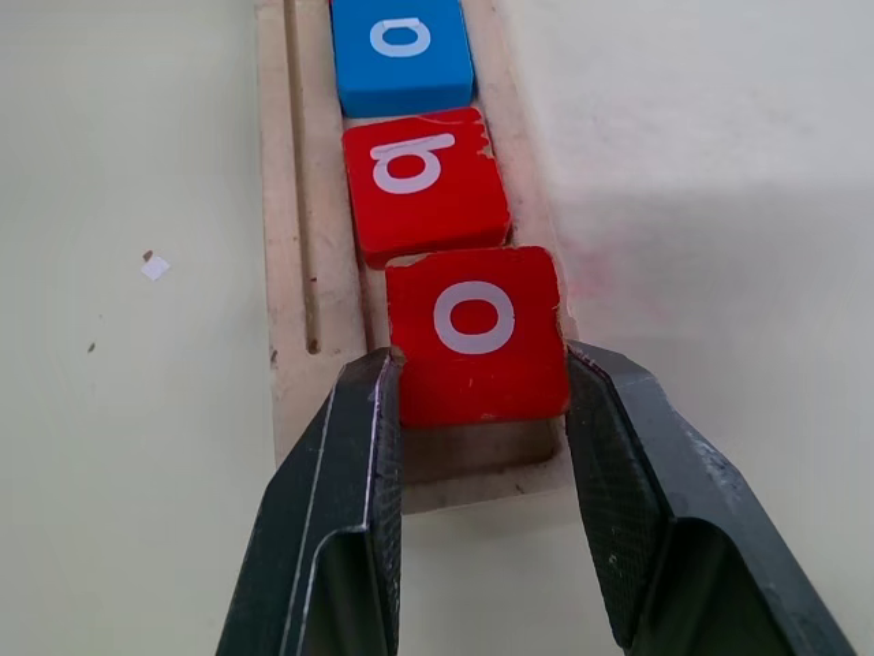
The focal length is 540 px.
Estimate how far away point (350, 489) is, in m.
0.06
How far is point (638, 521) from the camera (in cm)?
6.3
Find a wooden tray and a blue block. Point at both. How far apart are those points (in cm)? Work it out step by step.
Wooden tray: at (325, 299), depth: about 11.2 cm
Blue block: at (402, 53), depth: about 12.8 cm
Gap across the image: about 6.1 cm
Depth gap = 12.8 - 11.2 = 1.6 cm
Distance = sqrt(gap across the image^2 + depth gap^2) = sqrt(6.1^2 + 1.6^2) = 6.3 cm
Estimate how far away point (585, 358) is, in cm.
9.0
